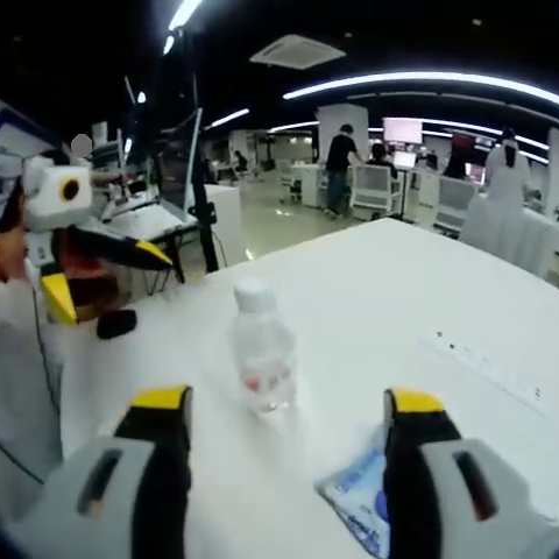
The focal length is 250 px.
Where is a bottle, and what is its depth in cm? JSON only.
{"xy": [261, 349], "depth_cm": 19.5}
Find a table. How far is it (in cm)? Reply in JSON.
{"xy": [391, 291], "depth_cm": 48.3}
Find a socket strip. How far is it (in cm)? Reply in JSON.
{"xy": [485, 367], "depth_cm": 27.7}
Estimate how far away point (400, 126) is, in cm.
257.5
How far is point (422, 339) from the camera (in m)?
0.355
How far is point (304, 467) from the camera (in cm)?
20.3
